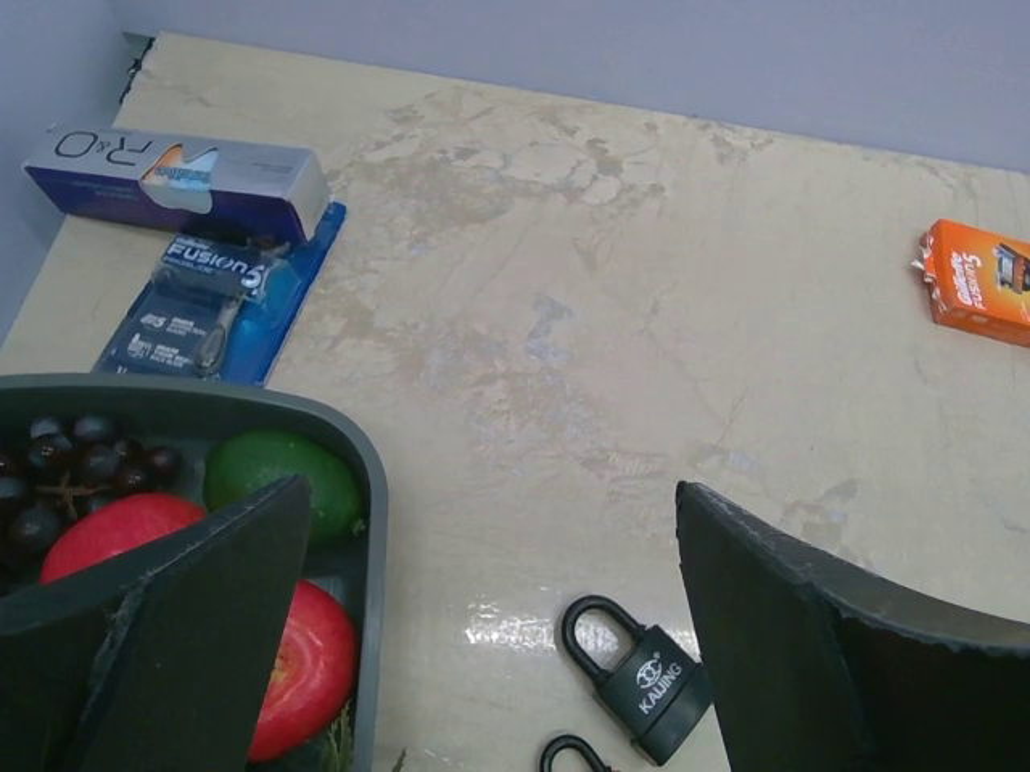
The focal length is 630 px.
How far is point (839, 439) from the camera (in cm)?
45.7
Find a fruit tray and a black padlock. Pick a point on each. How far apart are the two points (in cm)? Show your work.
Fruit tray: pixel (181, 414), depth ≈ 34.1 cm
Black padlock: pixel (655, 690), depth ≈ 33.1 cm
Difference across the image ≈ 29.7 cm
Depth difference = 34.1 − 33.1 = 1.0 cm
Total distance = √(difference across the image² + depth difference²) = √(29.7² + 1.0²) = 29.7 cm
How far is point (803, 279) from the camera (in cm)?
52.6
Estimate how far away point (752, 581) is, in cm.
10.0
